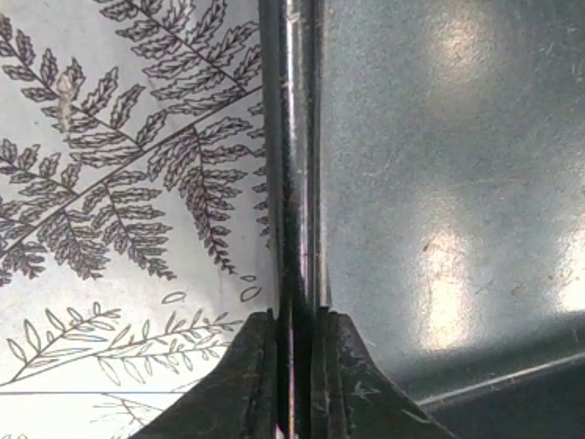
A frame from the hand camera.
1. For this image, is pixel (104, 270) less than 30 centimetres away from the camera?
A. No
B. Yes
B.
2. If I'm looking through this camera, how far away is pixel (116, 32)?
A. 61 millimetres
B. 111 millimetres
B.
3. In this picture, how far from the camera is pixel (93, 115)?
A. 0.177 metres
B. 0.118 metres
B.
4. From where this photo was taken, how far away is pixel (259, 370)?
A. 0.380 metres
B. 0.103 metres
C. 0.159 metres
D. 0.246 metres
B.
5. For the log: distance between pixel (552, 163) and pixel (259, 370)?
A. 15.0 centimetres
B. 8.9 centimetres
B.
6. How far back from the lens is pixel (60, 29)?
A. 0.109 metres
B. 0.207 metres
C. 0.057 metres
A.
